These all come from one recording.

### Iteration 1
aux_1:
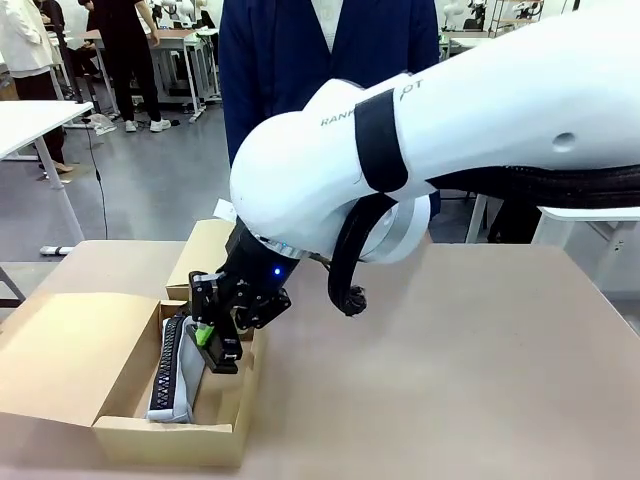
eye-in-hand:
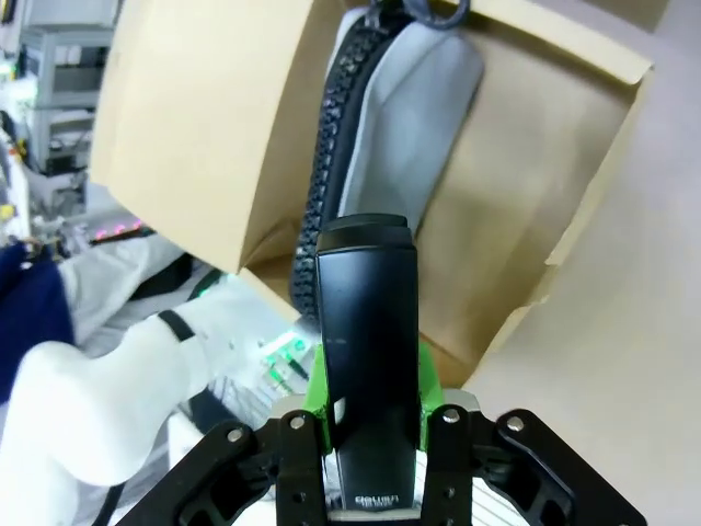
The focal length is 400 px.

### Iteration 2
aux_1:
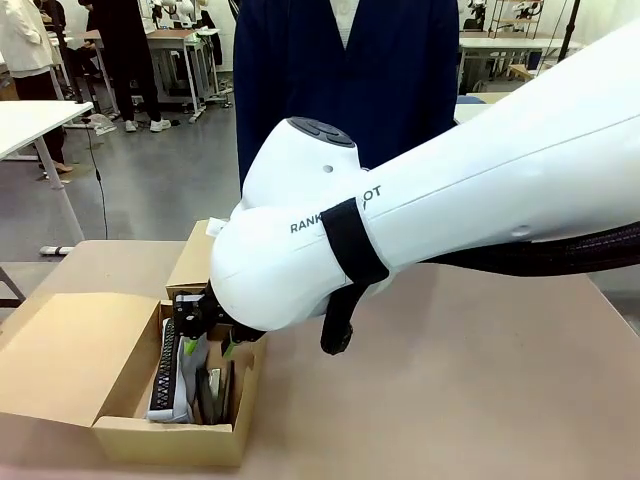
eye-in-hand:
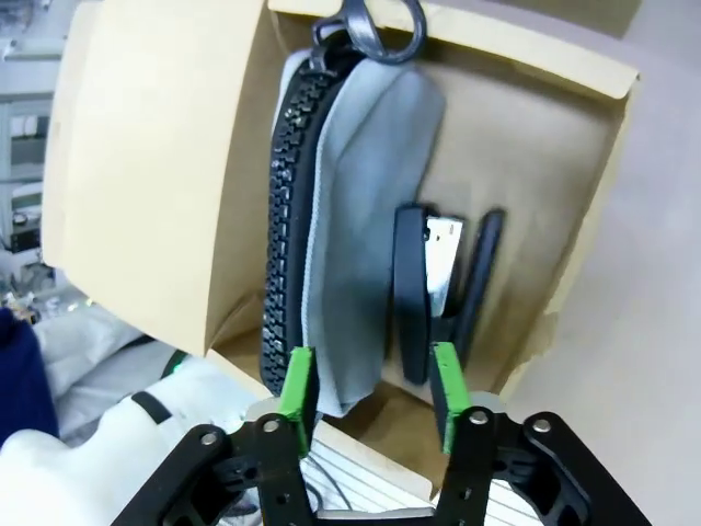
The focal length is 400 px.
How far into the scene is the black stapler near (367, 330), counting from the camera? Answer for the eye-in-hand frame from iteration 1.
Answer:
10.7 cm
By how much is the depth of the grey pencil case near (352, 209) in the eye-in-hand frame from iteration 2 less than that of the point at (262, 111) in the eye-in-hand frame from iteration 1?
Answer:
3.9 cm
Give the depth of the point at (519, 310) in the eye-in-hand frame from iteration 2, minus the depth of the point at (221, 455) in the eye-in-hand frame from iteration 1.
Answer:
15.0 cm
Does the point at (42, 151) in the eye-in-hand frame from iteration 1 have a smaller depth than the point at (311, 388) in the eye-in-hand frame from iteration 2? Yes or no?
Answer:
no
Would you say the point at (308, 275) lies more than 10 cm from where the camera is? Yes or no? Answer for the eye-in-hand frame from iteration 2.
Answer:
yes
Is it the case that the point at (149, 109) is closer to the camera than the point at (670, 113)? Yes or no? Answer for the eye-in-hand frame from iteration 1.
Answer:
no
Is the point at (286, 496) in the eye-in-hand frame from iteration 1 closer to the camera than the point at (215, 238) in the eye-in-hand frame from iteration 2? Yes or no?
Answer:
yes
